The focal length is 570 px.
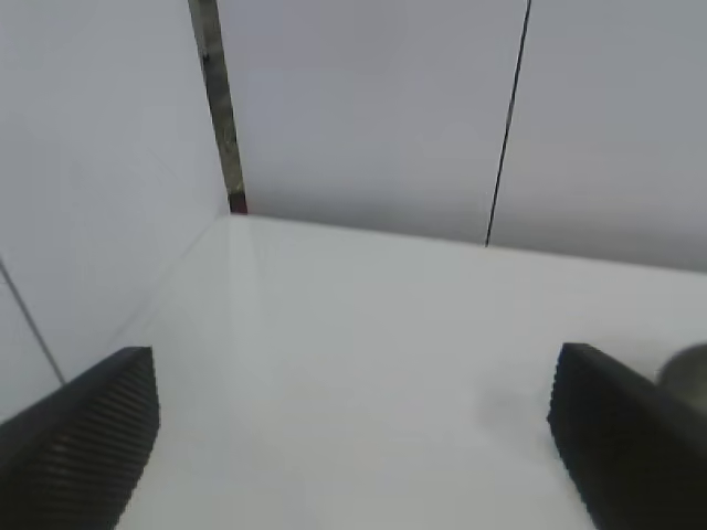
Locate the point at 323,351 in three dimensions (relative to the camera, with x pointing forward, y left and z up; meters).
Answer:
(0.587, 0.039, -0.104)

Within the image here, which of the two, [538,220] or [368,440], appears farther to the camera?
[538,220]

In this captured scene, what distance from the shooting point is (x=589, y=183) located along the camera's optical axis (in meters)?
0.746

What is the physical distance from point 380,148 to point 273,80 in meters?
0.165

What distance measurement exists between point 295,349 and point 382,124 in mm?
324

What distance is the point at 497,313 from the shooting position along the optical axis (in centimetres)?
63.5

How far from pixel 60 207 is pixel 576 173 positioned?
593 mm

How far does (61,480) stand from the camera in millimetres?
87

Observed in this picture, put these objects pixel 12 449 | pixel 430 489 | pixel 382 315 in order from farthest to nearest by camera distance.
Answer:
pixel 382 315, pixel 430 489, pixel 12 449

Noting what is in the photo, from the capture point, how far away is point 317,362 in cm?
57.4

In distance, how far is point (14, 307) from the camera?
461mm

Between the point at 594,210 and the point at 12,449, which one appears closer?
the point at 12,449

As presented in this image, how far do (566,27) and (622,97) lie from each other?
112 mm

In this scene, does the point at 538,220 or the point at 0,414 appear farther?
the point at 538,220

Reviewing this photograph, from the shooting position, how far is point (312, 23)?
66.8 cm

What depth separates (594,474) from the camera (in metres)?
0.106

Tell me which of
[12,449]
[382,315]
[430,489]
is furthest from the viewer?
[382,315]

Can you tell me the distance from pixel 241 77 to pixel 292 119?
0.083m

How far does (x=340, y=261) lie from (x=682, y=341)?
38.5 cm

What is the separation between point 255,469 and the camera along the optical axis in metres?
0.473

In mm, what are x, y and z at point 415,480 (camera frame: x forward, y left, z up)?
(463, -45, -186)

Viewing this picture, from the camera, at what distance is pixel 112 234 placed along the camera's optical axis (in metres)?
0.581

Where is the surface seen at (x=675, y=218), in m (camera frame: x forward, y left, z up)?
(0.754, -0.413, 0.042)
